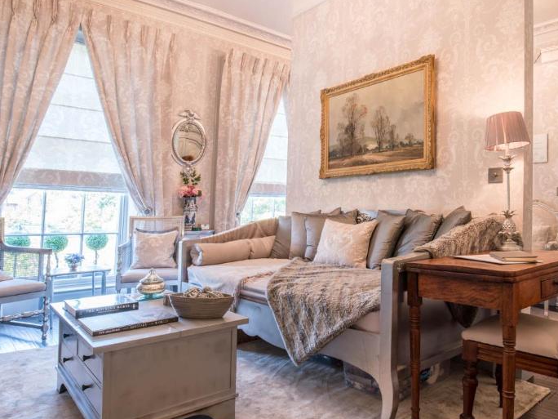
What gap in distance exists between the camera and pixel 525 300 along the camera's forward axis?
68.5 inches

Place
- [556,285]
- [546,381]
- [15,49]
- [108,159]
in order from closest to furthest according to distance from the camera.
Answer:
[556,285] < [546,381] < [15,49] < [108,159]

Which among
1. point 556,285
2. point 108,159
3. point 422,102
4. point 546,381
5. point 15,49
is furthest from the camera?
point 108,159

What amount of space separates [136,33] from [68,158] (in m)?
1.62

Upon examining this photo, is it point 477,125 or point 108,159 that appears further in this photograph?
point 108,159

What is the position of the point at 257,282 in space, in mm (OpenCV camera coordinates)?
(-145, 502, 2952)

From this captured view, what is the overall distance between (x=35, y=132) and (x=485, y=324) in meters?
4.33

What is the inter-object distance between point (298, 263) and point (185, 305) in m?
1.32

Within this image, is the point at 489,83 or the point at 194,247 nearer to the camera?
the point at 489,83

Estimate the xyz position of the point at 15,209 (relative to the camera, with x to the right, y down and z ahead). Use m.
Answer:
(-2.71, 0.00, 4.48)

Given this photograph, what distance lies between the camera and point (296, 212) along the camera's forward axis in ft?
13.1

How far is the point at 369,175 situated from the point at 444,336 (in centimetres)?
176

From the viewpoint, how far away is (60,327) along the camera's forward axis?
2514 millimetres

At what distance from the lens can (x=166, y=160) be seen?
17.1 ft

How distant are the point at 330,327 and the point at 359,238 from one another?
1033mm

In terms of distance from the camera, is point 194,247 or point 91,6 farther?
point 91,6

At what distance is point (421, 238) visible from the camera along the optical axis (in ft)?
9.34

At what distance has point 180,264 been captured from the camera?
374cm

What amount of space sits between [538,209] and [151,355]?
4.77 metres

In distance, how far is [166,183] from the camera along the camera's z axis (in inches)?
206

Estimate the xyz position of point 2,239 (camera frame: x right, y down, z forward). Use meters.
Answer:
(-2.46, 0.26, 3.90)

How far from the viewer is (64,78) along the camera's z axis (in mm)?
4667

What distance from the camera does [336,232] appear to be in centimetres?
329
